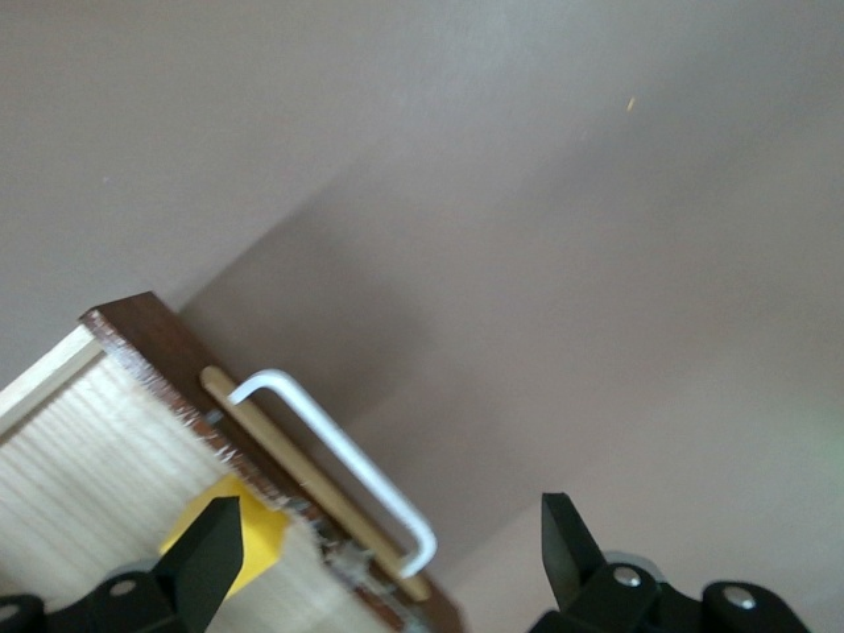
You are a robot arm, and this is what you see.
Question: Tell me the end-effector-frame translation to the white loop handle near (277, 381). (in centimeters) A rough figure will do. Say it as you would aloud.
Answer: left by seven centimetres / up by one centimetre / forward by fourteen centimetres

